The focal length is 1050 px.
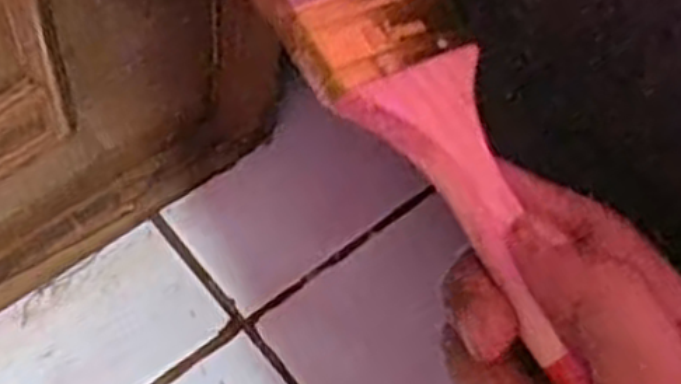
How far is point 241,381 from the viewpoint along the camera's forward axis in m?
0.532

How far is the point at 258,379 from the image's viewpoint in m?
0.535

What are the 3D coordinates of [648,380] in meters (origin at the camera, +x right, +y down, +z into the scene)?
(0.071, 0.044, 0.245)

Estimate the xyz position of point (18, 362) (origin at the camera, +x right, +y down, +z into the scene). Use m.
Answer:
(-0.165, 0.087, 0.524)

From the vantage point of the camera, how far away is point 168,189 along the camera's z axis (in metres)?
0.571

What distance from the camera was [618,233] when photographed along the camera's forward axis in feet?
0.951

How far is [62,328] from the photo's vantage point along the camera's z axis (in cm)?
53.7

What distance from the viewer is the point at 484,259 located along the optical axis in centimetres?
28.5

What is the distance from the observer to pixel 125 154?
1.774 feet

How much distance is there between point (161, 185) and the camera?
56.5 centimetres

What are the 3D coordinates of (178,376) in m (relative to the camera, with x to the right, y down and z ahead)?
(-0.084, 0.096, 0.536)

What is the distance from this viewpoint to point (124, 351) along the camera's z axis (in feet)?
1.764

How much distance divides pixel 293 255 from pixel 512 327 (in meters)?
0.299
